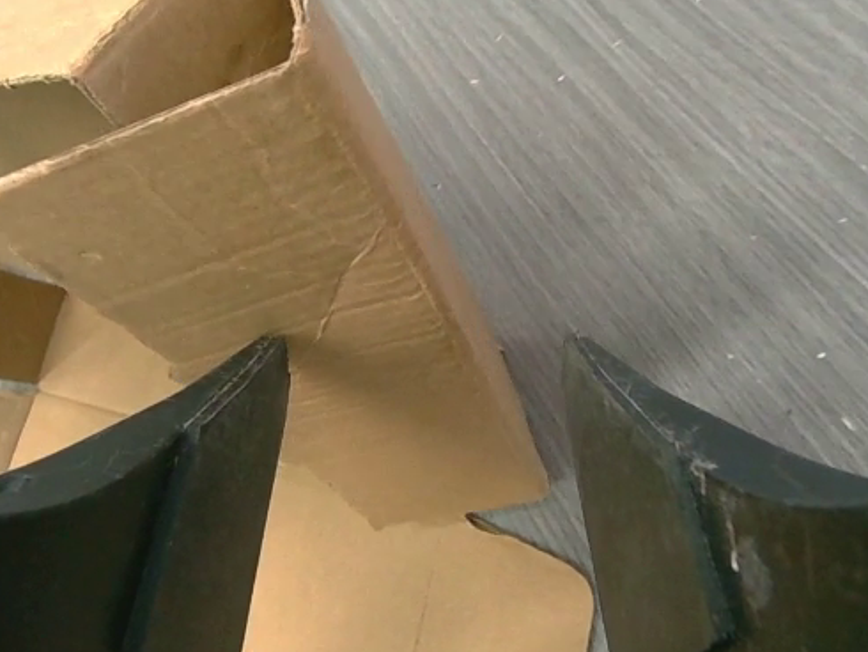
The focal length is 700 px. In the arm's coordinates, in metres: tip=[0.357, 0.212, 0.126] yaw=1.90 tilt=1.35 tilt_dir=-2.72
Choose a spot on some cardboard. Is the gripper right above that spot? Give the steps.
Cardboard: pixel (137, 103)
Where the gripper would land: (420, 348)
Error right in the picture: about -0.023 m
Error up in the picture: about 0.026 m
Picture right, in the arm's axes = (cos(yaw), sin(yaw)) = (cos(1.90), sin(1.90)) = (-0.323, 0.946)
Picture up, in the arm's axes = (-sin(yaw), cos(yaw)) = (-0.946, -0.323)
Move = error right * picture right + error up * picture up = -0.023 * (-0.323, 0.946) + 0.026 * (-0.946, -0.323) = (-0.017, -0.030) m
New position = tip + move = (0.357, 0.212) + (-0.017, -0.030) = (0.340, 0.182) m
Distance to move = sqrt((-0.017)^2 + (-0.030)^2) = 0.034 m
Lined up (within 0.02 m)? 0.034 >= 0.02, so no
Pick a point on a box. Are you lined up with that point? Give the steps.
Box: pixel (443, 601)
Where the gripper would land: (420, 348)
Error right in the picture: about -0.043 m, after correcting for the viewing angle (in raw pixels, the point is right of the landing spot)
Error up in the picture: about -0.049 m
Picture right, in the arm's axes = (cos(yaw), sin(yaw)) = (cos(1.90), sin(1.90)) = (-0.323, 0.946)
Picture up, in the arm's axes = (-sin(yaw), cos(yaw)) = (-0.946, -0.323)
Move = error right * picture right + error up * picture up = -0.043 * (-0.323, 0.946) + (-0.049) * (-0.946, -0.323) = (0.060, -0.025) m
New position = tip + move = (0.357, 0.212) + (0.060, -0.025) = (0.417, 0.187) m
Distance to move = sqrt(0.060^2 + (-0.025)^2) = 0.065 m
Lined up (within 0.02 m)? 0.065 >= 0.02, so no
